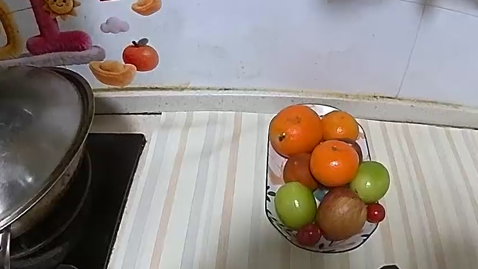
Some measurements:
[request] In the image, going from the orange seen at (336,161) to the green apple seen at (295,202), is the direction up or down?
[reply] down
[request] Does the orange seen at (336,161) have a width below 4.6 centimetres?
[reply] no
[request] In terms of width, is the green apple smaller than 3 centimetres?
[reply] no
